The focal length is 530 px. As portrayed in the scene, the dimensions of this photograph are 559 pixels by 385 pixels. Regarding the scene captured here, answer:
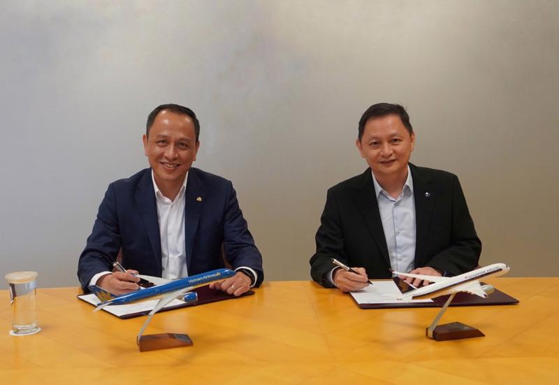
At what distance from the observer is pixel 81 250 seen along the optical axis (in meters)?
4.86

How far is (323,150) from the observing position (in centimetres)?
488

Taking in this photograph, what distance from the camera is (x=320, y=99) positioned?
4.84 metres

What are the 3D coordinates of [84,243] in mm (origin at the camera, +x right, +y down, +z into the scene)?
(-1794, 465, 4863)

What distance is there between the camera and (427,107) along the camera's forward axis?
4879 millimetres

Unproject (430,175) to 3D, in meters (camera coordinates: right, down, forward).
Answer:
(0.91, -0.10, 3.21)

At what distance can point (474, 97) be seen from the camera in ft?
16.0

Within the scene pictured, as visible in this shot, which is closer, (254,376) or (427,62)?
(254,376)

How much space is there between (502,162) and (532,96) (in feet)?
2.14

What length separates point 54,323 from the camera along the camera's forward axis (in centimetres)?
214

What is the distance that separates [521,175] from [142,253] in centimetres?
365

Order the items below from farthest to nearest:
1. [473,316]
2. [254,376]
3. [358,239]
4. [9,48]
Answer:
[9,48] → [358,239] → [473,316] → [254,376]

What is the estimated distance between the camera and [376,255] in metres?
3.07

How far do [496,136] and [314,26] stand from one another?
6.44 ft

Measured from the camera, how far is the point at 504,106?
4895 mm

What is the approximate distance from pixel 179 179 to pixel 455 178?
1.67 meters

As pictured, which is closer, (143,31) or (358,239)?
(358,239)

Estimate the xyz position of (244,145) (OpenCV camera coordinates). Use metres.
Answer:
(-0.32, -0.43, 4.88)

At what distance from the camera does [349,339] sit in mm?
1901

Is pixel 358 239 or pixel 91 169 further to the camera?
pixel 91 169

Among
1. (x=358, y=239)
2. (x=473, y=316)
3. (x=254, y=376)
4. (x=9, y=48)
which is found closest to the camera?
(x=254, y=376)

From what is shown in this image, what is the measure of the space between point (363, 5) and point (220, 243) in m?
2.77

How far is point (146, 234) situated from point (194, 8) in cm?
251
